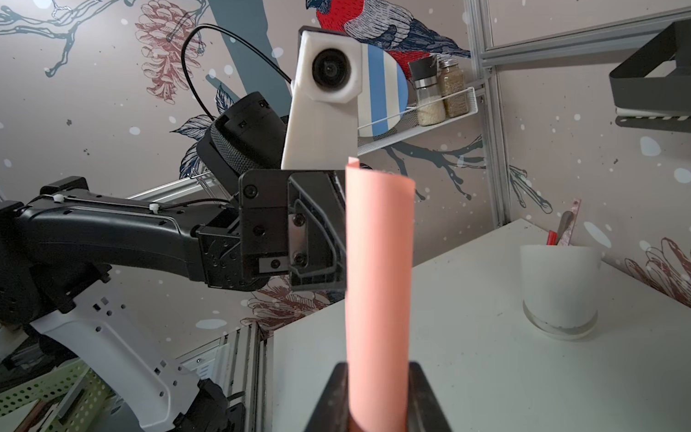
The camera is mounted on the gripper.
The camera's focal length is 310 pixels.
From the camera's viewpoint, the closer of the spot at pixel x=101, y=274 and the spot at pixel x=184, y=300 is the spot at pixel x=101, y=274.
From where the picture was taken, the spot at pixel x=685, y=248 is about 45.8 cm away.
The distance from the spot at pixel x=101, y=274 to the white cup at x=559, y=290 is 62.2 cm.
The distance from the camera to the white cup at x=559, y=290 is 45.1 cm.
